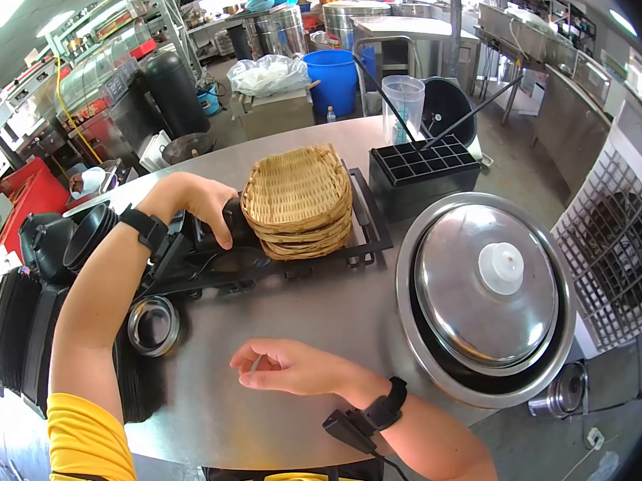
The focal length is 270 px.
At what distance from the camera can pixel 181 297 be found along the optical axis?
1.315 feet

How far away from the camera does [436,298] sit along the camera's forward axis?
0.257m

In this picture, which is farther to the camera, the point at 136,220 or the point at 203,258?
the point at 203,258

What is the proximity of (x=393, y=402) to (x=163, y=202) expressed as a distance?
34.3 centimetres

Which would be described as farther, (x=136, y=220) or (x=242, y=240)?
(x=242, y=240)

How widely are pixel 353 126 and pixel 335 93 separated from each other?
58.32 inches

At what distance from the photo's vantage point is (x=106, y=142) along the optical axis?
4.624ft

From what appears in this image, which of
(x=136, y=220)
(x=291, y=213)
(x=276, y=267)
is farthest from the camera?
(x=276, y=267)

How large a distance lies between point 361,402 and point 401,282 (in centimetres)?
14.0

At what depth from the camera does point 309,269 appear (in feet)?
1.369

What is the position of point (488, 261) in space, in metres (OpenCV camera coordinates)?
(0.191, 0.024, 0.256)

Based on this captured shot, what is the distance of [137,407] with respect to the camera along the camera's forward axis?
283 millimetres

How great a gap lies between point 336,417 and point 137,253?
0.296 m

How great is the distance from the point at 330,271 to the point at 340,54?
1.921m

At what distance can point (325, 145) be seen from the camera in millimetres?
414

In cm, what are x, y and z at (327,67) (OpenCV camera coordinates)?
(8.5, -127.2, 166.2)

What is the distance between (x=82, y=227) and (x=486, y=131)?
2.576 metres

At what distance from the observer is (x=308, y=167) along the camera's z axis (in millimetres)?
422

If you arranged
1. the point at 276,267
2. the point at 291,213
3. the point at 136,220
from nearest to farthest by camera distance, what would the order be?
the point at 136,220, the point at 291,213, the point at 276,267

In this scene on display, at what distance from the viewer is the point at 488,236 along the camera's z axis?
0.281m

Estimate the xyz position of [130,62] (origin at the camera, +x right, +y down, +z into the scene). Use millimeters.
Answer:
(-1412, -1403, 1292)

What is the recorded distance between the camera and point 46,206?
98.6cm
